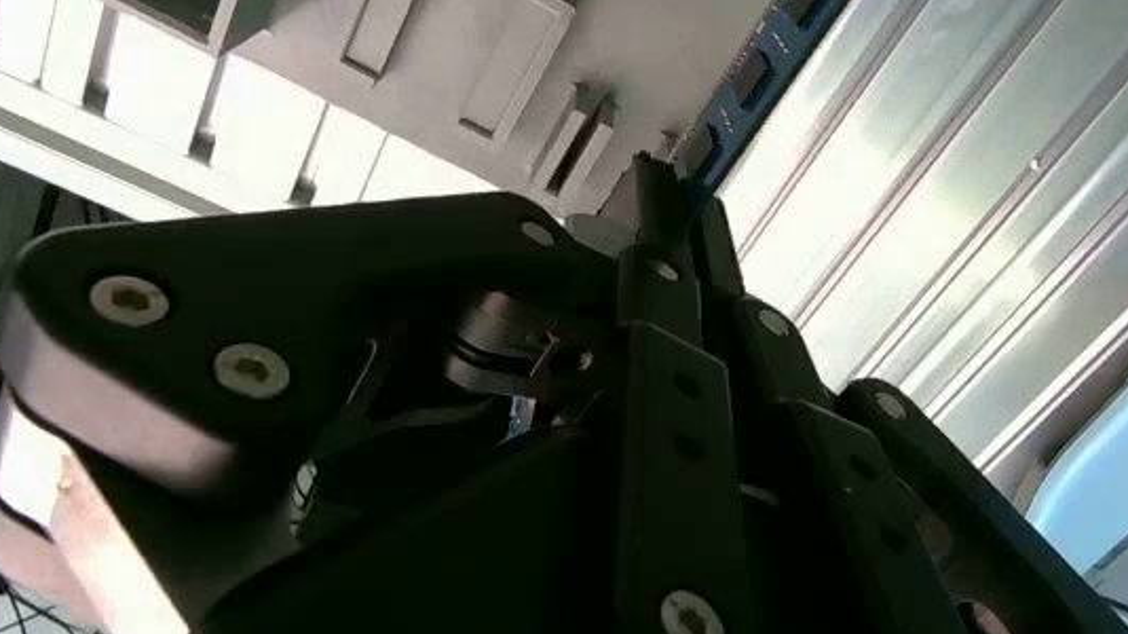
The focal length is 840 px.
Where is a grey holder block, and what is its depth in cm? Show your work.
Location: (541, 15)
Opposite edges: (495, 49), (542, 73)
Span in the image = sqrt((542 - 495)**2 + (73 - 49)**2) = 53 px
Physical span ~ 1.7 cm
Depth = focal length * physical span / span in the image = 840 * 1.7 / 53 = 26.9 cm
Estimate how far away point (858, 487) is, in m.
0.093
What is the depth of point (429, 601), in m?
0.066
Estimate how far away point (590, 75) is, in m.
0.289
